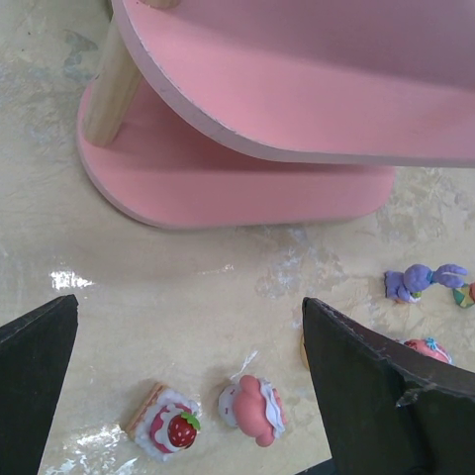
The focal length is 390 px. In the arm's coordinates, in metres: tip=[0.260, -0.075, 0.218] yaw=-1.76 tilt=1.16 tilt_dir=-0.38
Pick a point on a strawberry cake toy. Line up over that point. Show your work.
Strawberry cake toy: at (164, 427)
Where the gripper would land: (100, 331)
Gap right in the picture ≈ 0.043 m
Gap up in the picture ≈ -0.071 m
Picture right, in the arm's axes = (cos(yaw), sin(yaw)) = (cos(-1.76), sin(-1.76)) = (-0.188, -0.982)
Picture up, in the arm's axes = (-sin(yaw), cos(yaw)) = (0.982, -0.188)
Move = gap right × picture right + gap up × picture up = 0.043 × (-0.188, -0.982) + (-0.071) × (0.982, -0.188) = (-0.078, -0.029) m
Target = tip + move = (0.260, -0.075) + (-0.078, -0.029) = (0.182, -0.104) m
Distance to move = √((-0.078)² + (-0.029)²) = 0.083 m
Already lined up (within 0.02 m)? 0.083 ≥ 0.02, so no
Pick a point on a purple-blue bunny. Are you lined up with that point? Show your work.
Purple-blue bunny: at (404, 286)
Where the gripper would land: (100, 331)
Gap right in the picture ≈ 0.352 m
Gap up in the picture ≈ 0.058 m
Picture right, in the arm's axes = (cos(yaw), sin(yaw)) = (cos(-1.76), sin(-1.76)) = (-0.188, -0.982)
Picture up, in the arm's axes = (-sin(yaw), cos(yaw)) = (0.982, -0.188)
Move = gap right × picture right + gap up × picture up = 0.352 × (-0.188, -0.982) + 0.058 × (0.982, -0.188) = (-0.009, -0.357) m
Target = tip + move = (0.260, -0.075) + (-0.009, -0.357) = (0.251, -0.432) m
Distance to move = √((-0.009)² + (-0.357)²) = 0.357 m
Lined up (within 0.02 m)? 0.357 ≥ 0.02, so no
